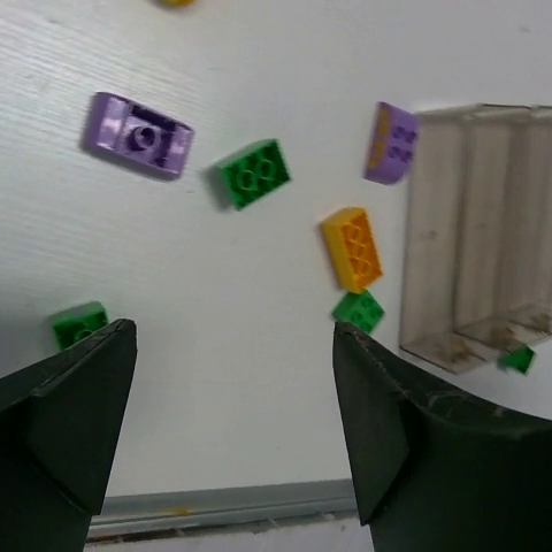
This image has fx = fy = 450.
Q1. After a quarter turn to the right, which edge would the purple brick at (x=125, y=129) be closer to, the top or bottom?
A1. Top

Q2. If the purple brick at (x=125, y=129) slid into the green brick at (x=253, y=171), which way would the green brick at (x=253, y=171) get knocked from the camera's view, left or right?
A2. Right

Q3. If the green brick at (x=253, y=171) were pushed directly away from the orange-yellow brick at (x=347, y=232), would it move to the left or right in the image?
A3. Left

